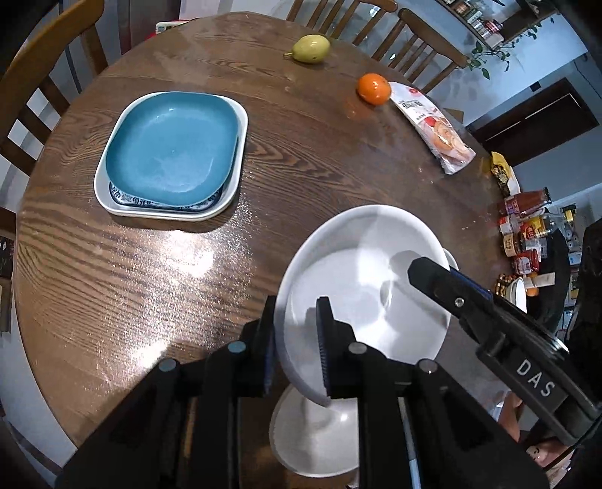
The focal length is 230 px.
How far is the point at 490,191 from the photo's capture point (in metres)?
0.48

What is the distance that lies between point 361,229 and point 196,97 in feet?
0.70

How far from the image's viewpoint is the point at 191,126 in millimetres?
195

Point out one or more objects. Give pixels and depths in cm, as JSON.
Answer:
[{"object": "wooden table", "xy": [151, 282], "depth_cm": 17.2}, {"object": "white square plate", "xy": [113, 203], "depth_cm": 14.8}, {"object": "wide white bowl", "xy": [361, 271], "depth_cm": 15.2}, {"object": "blue plate", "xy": [169, 147], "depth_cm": 18.6}]

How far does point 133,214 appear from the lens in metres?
0.16

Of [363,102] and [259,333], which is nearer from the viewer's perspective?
[259,333]

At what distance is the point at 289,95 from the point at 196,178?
0.19 m

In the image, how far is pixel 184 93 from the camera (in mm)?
181

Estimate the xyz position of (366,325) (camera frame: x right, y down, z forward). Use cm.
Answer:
(4.5, 5.6, 15.2)

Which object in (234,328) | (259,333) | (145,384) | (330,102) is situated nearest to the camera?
(145,384)

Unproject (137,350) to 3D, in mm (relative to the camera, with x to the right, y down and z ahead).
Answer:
(-149, 94, 153)

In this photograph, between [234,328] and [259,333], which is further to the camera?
[234,328]

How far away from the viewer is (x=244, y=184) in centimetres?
22.5

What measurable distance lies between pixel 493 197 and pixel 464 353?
1.499ft

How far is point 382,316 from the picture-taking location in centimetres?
15.5

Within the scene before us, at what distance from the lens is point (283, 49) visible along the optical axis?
0.979 feet

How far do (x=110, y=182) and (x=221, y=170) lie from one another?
11.0cm

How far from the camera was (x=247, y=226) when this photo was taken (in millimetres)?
217
